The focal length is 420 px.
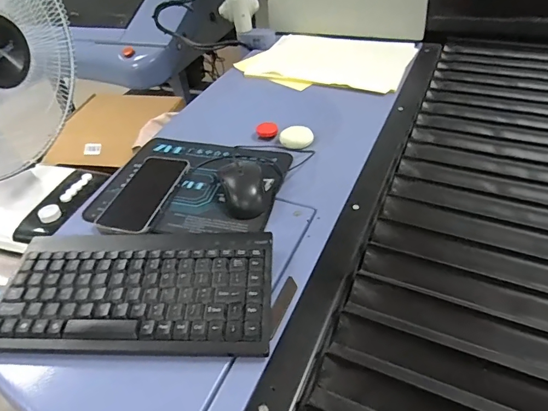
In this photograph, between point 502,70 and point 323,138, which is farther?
point 502,70

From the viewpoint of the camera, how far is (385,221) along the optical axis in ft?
1.738

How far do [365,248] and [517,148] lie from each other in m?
0.308

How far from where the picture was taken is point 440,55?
2.890 ft

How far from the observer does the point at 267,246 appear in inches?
18.67

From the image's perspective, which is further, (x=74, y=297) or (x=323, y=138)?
(x=323, y=138)

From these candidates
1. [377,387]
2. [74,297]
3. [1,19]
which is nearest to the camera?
[377,387]

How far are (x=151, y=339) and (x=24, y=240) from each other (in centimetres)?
66.4

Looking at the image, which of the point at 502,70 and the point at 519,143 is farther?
the point at 502,70

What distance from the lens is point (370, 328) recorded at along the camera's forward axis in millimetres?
422

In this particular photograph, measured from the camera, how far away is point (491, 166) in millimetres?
608

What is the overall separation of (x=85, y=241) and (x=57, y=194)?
542 millimetres

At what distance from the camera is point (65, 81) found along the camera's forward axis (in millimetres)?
939

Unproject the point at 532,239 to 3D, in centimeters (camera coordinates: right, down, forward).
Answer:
(30.1, 3.9, 51.2)

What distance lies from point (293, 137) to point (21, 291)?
454mm

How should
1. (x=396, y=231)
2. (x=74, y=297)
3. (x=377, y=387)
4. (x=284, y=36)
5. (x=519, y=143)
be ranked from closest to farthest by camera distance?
(x=377, y=387) < (x=74, y=297) < (x=396, y=231) < (x=519, y=143) < (x=284, y=36)

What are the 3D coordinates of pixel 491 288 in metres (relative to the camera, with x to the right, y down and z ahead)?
(0.222, 0.084, 0.450)

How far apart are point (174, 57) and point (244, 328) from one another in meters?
1.392

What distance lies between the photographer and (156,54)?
59.05 inches

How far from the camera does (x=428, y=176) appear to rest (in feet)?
1.928

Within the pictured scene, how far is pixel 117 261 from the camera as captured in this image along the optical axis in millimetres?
460

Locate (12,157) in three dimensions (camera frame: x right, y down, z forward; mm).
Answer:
(-607, -110, 924)

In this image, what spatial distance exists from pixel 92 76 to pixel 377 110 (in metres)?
1.152
